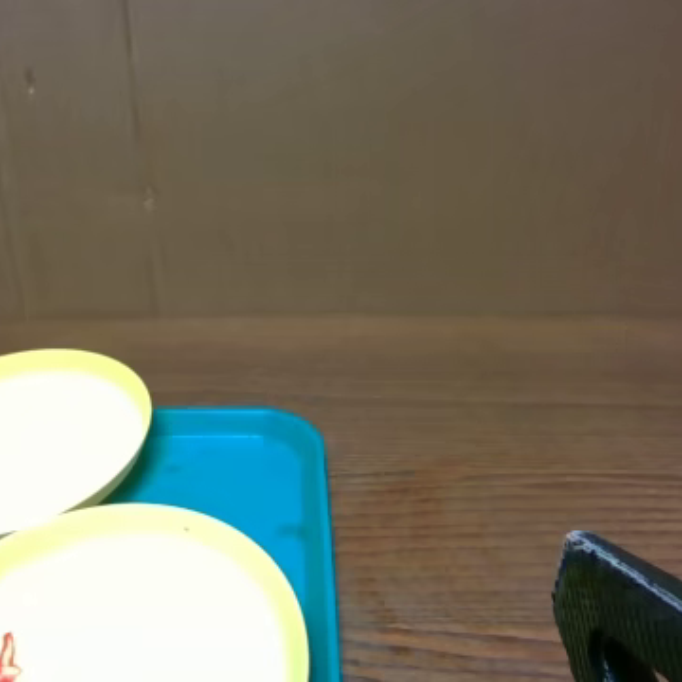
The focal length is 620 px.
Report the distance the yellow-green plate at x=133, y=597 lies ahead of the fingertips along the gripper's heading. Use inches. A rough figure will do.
roughly 6 inches
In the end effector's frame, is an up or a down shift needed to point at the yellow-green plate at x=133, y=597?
down
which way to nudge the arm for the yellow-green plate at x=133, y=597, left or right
left
